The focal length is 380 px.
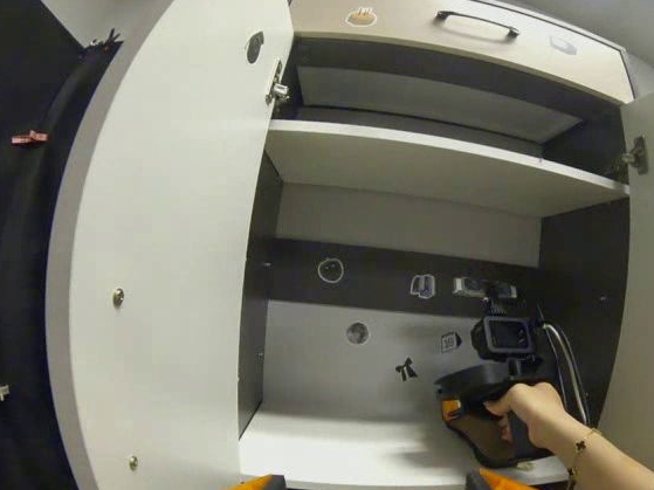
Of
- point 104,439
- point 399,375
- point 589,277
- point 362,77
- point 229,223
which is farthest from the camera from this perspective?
point 399,375

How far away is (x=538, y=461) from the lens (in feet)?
1.25

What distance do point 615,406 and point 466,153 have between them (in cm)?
39.8

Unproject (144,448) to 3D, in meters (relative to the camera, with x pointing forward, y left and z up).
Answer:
(0.168, 0.112, -0.125)

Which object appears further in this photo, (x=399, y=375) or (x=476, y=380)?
(x=399, y=375)

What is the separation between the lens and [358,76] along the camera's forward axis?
0.54 metres

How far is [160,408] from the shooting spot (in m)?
0.20

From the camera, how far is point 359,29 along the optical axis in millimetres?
416

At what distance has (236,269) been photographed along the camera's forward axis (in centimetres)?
35.7

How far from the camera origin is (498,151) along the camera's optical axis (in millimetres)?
395

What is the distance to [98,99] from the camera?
0.430 ft

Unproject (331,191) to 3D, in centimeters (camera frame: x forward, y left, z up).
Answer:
(68.0, -0.7, 11.2)

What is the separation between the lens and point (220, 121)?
26.2 centimetres

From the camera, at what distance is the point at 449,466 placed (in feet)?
1.31

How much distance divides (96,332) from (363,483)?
379mm

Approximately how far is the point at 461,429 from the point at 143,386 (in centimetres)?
45.7

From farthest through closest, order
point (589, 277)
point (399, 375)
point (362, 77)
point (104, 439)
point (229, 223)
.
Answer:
point (399, 375)
point (362, 77)
point (589, 277)
point (229, 223)
point (104, 439)

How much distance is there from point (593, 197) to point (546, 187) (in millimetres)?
76

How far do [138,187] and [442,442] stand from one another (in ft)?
1.82

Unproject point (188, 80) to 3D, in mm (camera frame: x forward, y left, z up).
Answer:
(196, 85, 116)

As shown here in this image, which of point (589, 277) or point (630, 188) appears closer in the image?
point (630, 188)

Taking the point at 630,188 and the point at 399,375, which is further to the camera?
the point at 399,375

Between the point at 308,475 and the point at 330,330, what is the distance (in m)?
0.31
